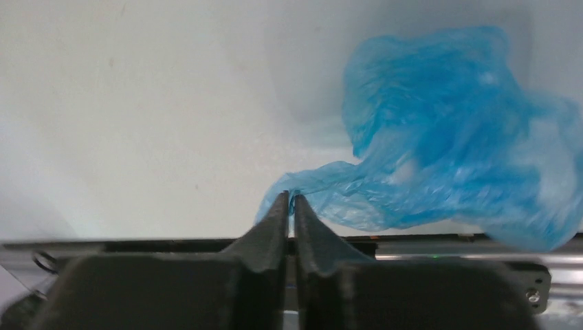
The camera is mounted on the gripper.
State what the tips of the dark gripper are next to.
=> The gripper's tips are at the gathered end of the crumpled blue plastic.
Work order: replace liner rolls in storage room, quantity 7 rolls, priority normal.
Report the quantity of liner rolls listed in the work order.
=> The work order lists 7 rolls.
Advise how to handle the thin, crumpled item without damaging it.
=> Pinch a gathered fold gently and lift it slowly so that the thin material doesn't tear.
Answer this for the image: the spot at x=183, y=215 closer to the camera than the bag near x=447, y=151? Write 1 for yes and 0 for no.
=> 0
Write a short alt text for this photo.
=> A dark gripper holds the end of a crumpled, translucent blue plastic bag over a white surface.
